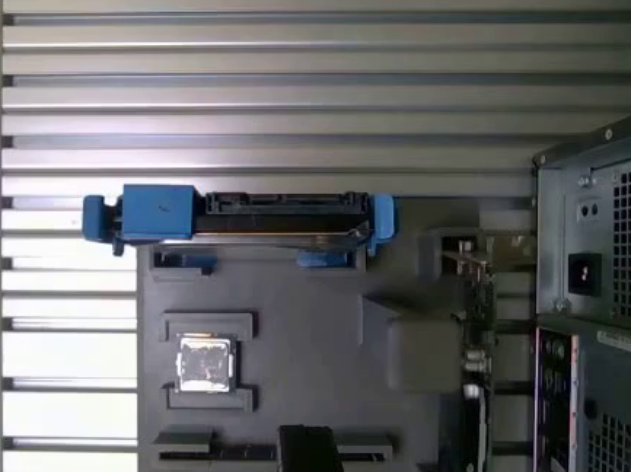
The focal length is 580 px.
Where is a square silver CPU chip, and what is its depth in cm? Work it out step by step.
Location: (207, 356)
Edge pixels: (177, 364), (233, 364)
Apparent span = 233 − 177 = 56 px
Physical span ≈ 3.5 cm
Distance from the camera = focal length × physical span ÷ apparent span = 580 × 3.5 ÷ 56 = 36.2 cm
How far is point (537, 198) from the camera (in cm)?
35.9
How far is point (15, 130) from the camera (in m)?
0.38
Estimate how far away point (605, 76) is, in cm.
36.3
